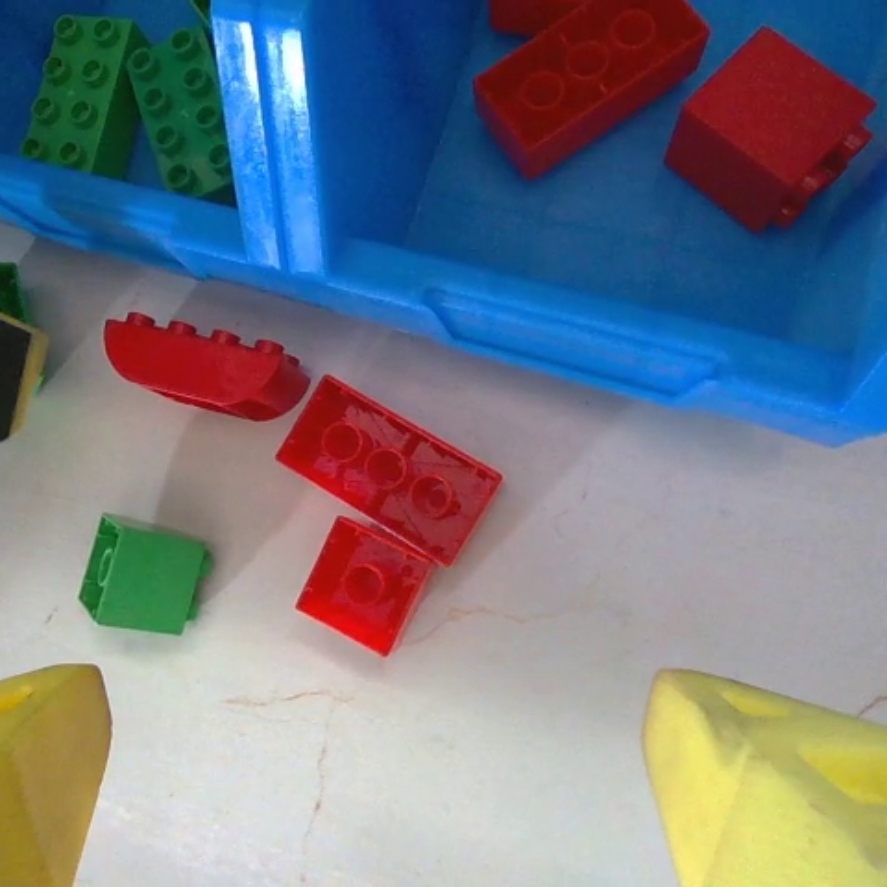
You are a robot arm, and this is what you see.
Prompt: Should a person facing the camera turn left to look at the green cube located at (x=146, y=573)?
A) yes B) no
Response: B) no

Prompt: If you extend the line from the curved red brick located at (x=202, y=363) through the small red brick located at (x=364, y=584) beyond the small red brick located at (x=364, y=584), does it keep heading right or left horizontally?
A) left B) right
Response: B) right

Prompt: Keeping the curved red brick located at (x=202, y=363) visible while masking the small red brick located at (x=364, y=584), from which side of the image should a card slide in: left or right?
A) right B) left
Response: A) right

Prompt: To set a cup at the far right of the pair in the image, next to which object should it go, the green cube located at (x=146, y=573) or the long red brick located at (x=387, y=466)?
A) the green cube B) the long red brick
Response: B) the long red brick

